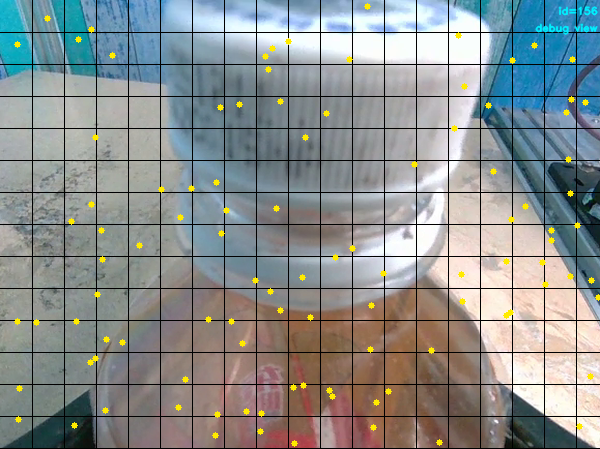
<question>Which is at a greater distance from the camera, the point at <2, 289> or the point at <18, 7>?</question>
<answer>Between the point at <2, 289> and the point at <18, 7>, the greater distance from the camera belongs to the point at <18, 7>.</answer>
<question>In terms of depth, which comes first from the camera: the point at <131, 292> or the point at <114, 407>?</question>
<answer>Between the point at <131, 292> and the point at <114, 407>, the one more in the foreground is the point at <114, 407>.</answer>
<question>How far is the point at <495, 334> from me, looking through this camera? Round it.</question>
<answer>The camera sees the point at <495, 334> at a depth of 0.25 m.</answer>
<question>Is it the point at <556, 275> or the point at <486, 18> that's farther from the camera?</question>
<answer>Between the point at <556, 275> and the point at <486, 18>, the object deeper in the scene is the point at <486, 18>.</answer>
